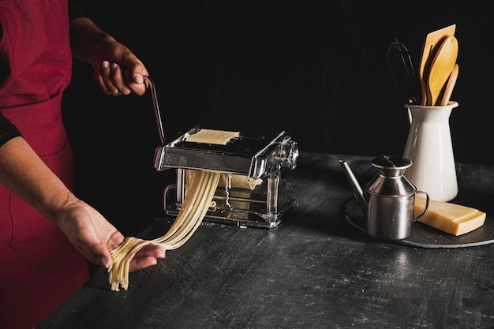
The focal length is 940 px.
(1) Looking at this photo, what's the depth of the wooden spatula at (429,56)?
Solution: 1.93 metres
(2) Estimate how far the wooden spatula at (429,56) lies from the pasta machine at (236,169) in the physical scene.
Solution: 0.46 metres
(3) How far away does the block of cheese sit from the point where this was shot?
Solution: 1.84 metres
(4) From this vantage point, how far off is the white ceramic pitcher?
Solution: 1.97 metres
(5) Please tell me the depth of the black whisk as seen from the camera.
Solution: 2.02 metres
